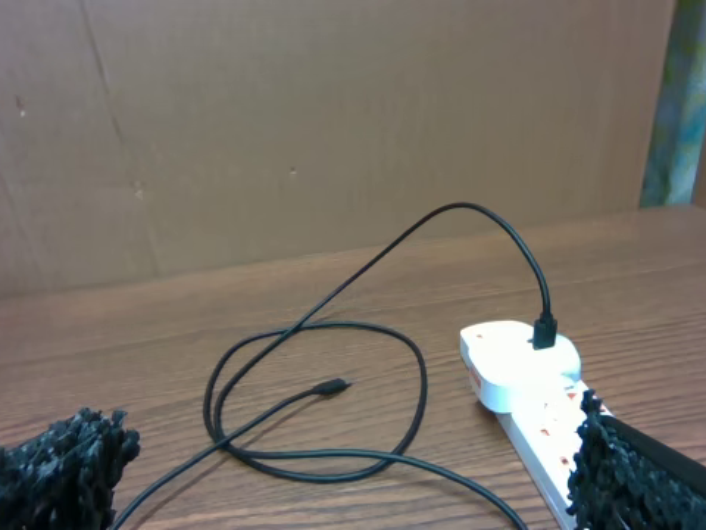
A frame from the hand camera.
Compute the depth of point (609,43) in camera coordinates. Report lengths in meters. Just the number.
0.572
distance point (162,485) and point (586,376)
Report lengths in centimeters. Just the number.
31.8
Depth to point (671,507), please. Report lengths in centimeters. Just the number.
6.9
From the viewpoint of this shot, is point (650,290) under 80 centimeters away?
Yes.
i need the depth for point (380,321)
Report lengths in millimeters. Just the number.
472
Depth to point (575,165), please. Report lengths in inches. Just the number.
24.8
